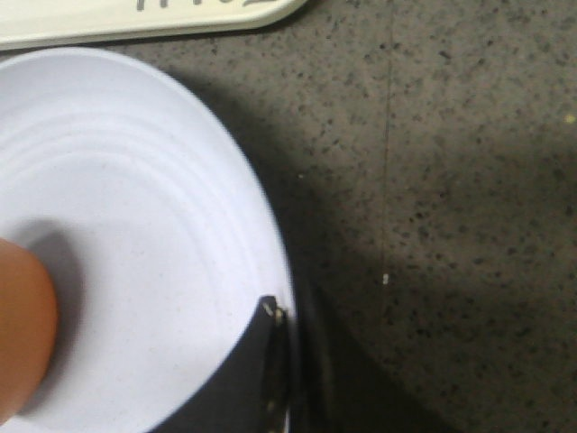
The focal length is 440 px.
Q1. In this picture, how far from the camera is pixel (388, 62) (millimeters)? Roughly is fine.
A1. 163 millimeters.

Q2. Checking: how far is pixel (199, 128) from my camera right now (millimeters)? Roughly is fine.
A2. 147 millimeters.

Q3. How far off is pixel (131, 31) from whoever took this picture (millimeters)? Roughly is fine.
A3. 190 millimeters.

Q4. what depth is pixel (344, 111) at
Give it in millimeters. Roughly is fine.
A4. 164 millimeters.

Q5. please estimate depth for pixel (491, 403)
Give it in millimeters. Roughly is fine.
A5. 130 millimeters.

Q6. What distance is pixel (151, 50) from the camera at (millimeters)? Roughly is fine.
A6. 198 millimeters.

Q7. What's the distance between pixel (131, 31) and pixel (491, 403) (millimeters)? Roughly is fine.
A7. 191 millimeters.

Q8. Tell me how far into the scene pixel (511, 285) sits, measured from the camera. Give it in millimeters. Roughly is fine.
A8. 135 millimeters.

